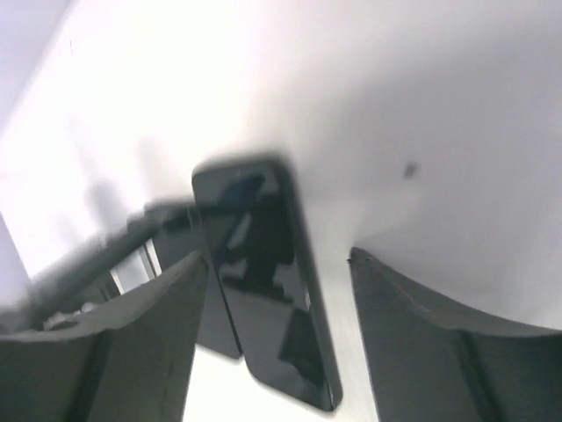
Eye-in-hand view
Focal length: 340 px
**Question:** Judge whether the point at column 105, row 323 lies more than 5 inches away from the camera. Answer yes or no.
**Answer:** No.

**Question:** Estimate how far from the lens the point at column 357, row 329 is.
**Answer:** It's roughly 16.5 centimetres from the lens.

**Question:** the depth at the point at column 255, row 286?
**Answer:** Maybe 19.5 centimetres.

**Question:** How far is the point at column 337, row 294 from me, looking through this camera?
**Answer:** Maybe 16.7 centimetres.

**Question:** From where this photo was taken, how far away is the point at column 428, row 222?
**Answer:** 12.6 centimetres or so.

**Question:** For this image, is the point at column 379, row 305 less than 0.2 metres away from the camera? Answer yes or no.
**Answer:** Yes.

